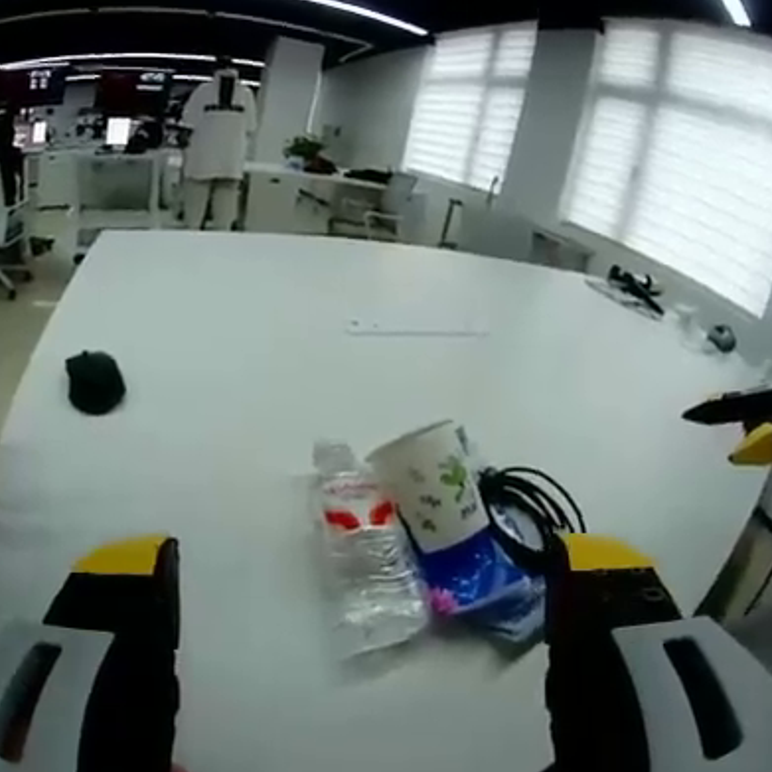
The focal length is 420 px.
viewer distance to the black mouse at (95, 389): 36 centimetres.
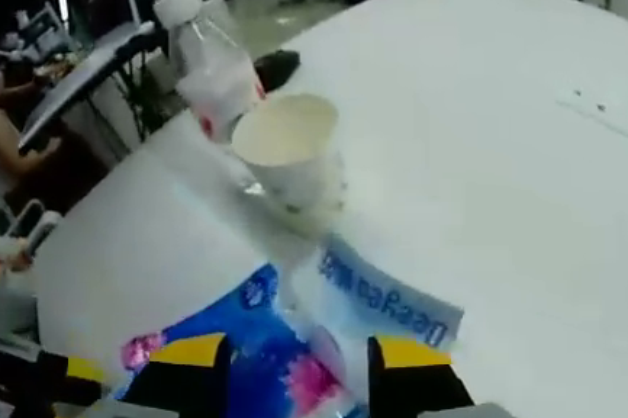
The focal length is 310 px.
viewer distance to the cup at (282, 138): 18 centimetres.
